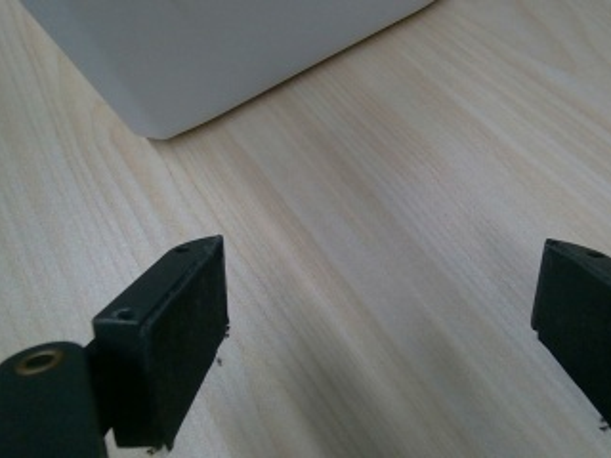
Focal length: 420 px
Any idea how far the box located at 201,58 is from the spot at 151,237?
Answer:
That's roughly 66 mm.
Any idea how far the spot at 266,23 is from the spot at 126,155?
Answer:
That's roughly 78 mm.
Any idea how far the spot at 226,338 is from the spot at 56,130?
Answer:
That's roughly 118 mm.
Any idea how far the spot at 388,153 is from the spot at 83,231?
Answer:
That's roughly 119 mm.
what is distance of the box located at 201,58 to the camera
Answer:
Estimated at 139 mm.
